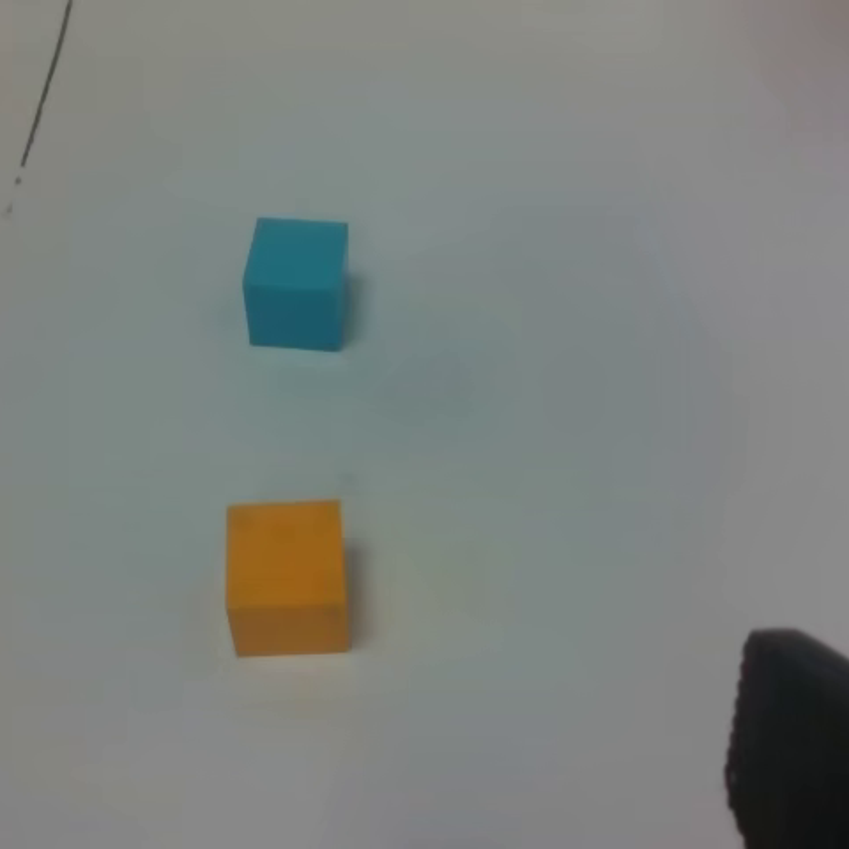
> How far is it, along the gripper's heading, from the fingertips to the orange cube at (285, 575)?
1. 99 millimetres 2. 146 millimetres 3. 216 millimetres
3
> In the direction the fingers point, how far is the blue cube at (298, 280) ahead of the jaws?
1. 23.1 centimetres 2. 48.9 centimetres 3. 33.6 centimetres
3
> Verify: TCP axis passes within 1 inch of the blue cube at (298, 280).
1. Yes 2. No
2
